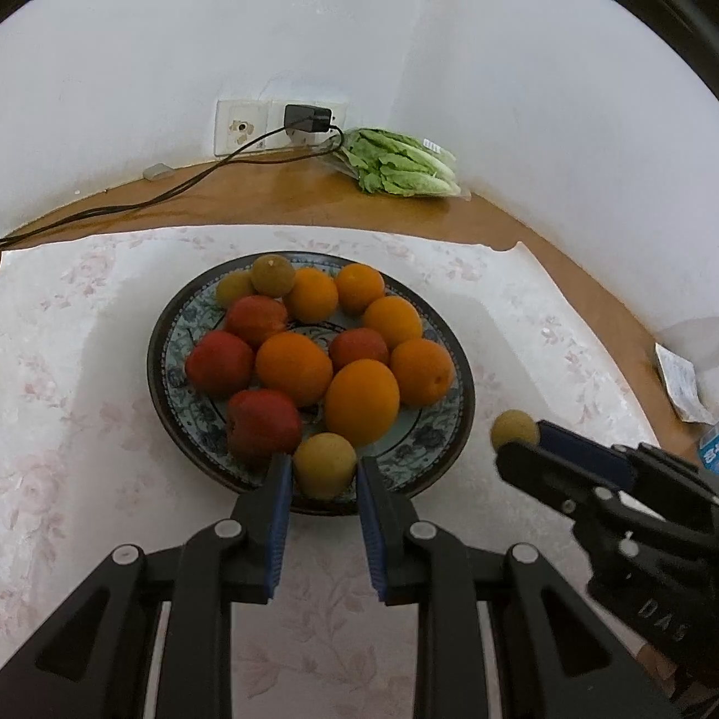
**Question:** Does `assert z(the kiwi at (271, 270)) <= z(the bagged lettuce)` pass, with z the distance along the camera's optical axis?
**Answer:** Yes

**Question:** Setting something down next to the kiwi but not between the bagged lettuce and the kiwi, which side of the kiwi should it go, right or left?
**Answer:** Left

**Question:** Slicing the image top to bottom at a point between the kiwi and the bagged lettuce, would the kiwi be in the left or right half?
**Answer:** Left

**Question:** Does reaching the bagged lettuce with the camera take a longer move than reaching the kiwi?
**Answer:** Yes

